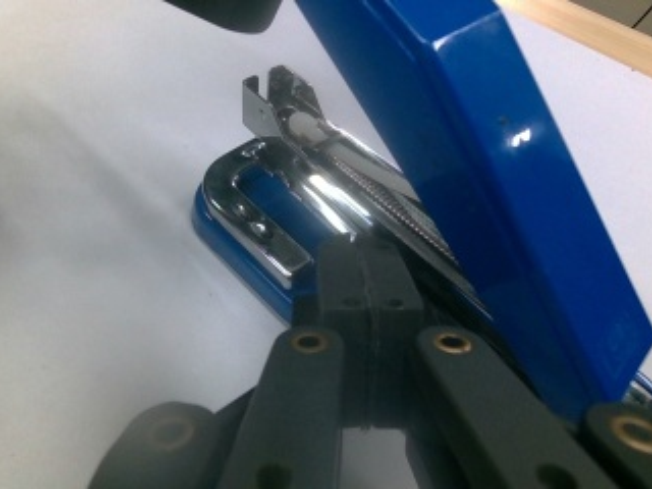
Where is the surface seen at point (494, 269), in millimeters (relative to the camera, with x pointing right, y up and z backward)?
(29, -4, -78)

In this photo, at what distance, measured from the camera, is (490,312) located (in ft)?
0.26

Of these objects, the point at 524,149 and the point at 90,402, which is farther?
the point at 90,402

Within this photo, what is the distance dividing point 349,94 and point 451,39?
4.59 inches

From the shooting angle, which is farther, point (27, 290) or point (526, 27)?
point (526, 27)

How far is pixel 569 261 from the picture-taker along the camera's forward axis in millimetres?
79

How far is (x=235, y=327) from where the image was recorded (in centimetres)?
11.7

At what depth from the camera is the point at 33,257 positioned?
0.12 metres

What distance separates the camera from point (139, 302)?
119 millimetres

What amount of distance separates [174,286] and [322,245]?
0.06 metres

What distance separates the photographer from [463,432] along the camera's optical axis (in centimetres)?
5.1

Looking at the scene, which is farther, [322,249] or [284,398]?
[322,249]

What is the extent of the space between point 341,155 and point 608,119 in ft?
0.47

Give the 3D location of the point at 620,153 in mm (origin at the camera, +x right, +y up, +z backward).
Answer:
(116, 36, -177)

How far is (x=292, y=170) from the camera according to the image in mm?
117

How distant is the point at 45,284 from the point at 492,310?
0.11m

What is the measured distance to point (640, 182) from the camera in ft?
0.55
